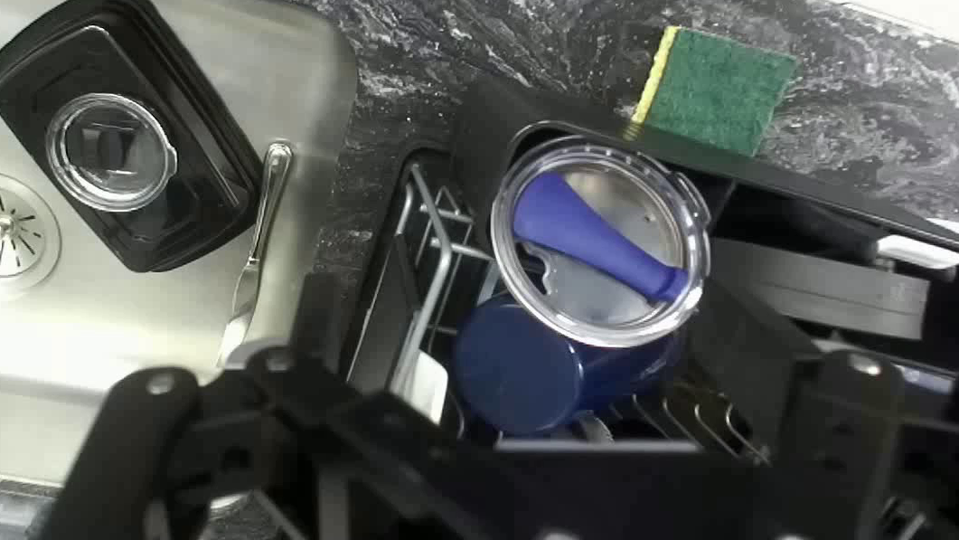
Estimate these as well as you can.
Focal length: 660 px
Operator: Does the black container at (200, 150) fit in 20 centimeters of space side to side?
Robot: Yes.
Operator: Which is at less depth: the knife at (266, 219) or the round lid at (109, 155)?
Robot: Going with the round lid.
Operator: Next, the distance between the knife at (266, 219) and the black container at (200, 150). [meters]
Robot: Best guess: 0.096 meters.
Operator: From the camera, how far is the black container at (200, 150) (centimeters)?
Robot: The depth is 49.2 centimeters.
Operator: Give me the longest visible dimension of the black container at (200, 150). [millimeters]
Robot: Maybe 218 millimeters.
